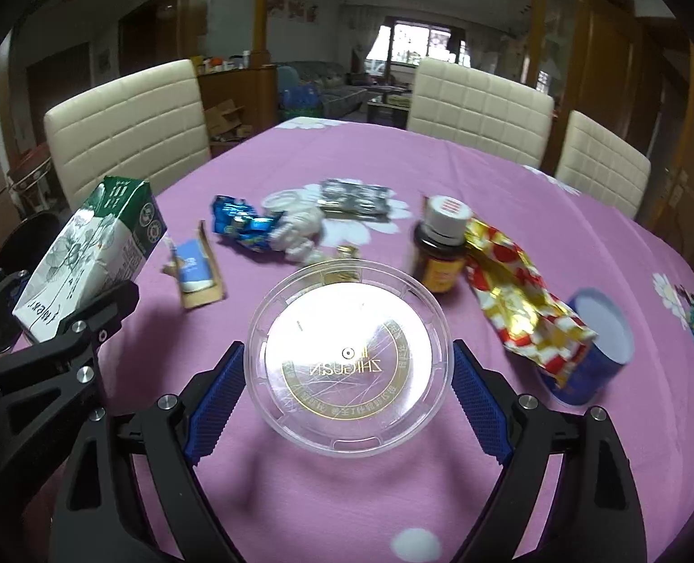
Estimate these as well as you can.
Is there a brown bottle in view? True or false?
=> True
At which pixel can you see a foil blister pack, and how far away, in metres? Answer skip if you can't see it.
=> (353, 195), 0.290m
Locate a blue wrapper and estimate the distance from the camera (metres). Answer skip if you can't see it.
=> (240, 220), 0.215m
